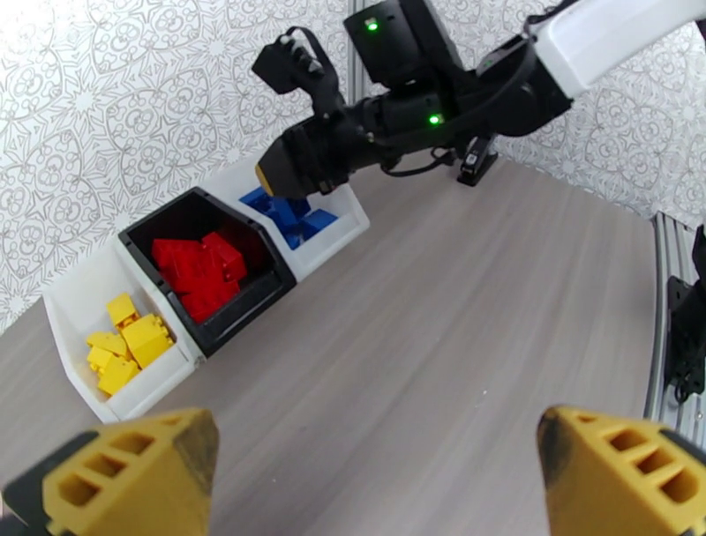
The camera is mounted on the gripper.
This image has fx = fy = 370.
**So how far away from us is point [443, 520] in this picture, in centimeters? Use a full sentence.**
Point [443, 520] is at a depth of 21.6 centimeters.

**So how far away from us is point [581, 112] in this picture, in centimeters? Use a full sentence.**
Point [581, 112] is at a depth of 56.4 centimeters.

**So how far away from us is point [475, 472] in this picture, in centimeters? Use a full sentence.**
Point [475, 472] is at a depth of 24.6 centimeters.

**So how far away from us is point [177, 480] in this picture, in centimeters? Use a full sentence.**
Point [177, 480] is at a depth of 6.6 centimeters.

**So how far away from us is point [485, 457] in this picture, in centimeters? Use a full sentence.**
Point [485, 457] is at a depth of 25.5 centimeters.

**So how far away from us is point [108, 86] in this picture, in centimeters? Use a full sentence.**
Point [108, 86] is at a depth of 37.1 centimeters.

